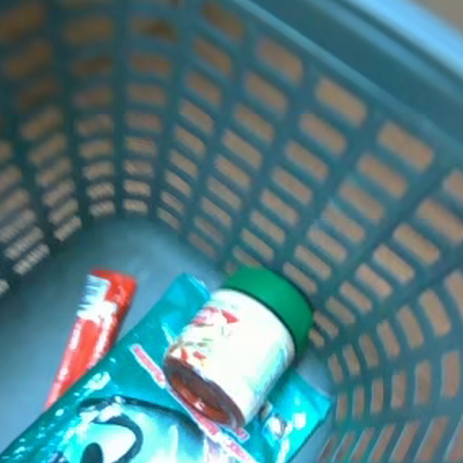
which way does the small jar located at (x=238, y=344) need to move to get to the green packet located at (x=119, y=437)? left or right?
left

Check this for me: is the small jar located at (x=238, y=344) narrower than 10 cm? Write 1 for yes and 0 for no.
1

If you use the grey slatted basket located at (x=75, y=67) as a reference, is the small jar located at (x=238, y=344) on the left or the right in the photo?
right

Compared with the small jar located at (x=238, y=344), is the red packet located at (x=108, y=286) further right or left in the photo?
left

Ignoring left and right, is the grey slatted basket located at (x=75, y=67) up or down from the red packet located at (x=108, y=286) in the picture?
up

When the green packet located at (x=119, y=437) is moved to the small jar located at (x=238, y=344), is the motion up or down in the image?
up

